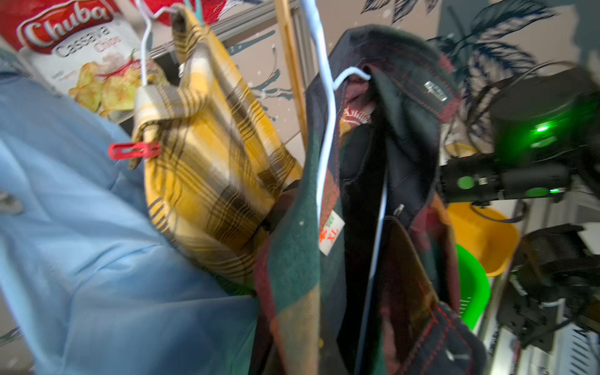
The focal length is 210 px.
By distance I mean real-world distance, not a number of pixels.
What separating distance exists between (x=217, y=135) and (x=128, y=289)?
0.770ft

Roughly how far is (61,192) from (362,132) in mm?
257

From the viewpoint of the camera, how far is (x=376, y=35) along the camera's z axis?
0.17 metres

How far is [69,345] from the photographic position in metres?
0.12

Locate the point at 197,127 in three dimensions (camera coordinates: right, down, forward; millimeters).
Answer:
(-139, -72, 289)

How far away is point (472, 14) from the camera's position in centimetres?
46.7

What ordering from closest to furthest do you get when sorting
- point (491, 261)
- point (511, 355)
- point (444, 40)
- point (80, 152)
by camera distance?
point (80, 152)
point (511, 355)
point (491, 261)
point (444, 40)

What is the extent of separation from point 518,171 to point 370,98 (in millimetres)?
178

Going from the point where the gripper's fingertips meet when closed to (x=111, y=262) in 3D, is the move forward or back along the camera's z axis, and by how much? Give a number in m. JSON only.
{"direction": "forward", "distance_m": 0.074}

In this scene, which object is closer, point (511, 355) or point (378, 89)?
point (378, 89)

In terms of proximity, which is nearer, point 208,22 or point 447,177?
point 447,177

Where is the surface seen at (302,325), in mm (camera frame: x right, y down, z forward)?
(1, 39, 62)

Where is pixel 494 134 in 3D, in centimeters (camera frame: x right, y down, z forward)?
(19.8, -4.6, 21.2)

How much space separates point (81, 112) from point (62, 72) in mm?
133

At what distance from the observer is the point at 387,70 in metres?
0.18

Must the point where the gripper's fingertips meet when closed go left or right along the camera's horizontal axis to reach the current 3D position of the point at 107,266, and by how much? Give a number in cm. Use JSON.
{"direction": "left", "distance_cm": 15.1}

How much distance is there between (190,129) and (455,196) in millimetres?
349

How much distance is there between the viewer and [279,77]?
80.7 cm

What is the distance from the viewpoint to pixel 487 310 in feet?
1.30

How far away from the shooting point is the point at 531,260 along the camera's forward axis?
34.3 centimetres

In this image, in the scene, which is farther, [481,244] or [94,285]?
[481,244]

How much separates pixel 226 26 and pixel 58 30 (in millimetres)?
340

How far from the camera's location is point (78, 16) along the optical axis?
1.168ft

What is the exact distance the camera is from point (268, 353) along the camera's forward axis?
68 millimetres

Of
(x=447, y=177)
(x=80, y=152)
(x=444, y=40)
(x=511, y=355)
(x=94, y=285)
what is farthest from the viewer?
(x=444, y=40)

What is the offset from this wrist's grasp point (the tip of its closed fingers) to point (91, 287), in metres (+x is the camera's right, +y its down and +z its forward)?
(-0.146, 0.018, 0.052)

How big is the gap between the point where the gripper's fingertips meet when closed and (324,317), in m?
0.03
